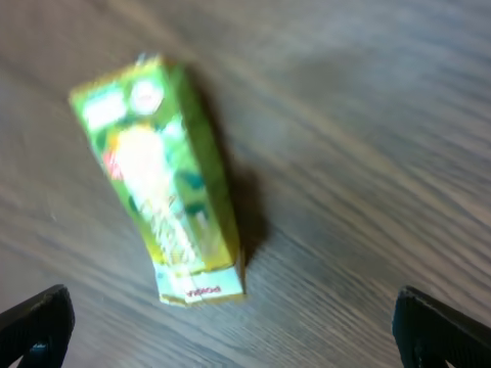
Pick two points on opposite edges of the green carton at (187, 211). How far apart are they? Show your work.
True size: about 12.9 cm
Edges: (121, 68), (228, 300)
Size in pixels = sqrt((228 - 121)^2 + (300 - 68)^2) = 255 px
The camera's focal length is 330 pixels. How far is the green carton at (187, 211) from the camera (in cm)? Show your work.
Distance = focal length * true size / size in pixels = 330 * 12.9 / 255 = 16.7 cm
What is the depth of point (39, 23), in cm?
21.1
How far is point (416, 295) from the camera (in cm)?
8.4
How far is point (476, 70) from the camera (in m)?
0.160
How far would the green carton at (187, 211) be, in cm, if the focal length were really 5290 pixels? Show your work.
Distance = focal length * true size / size in pixels = 5290 * 12.9 / 255 = 267.6 cm
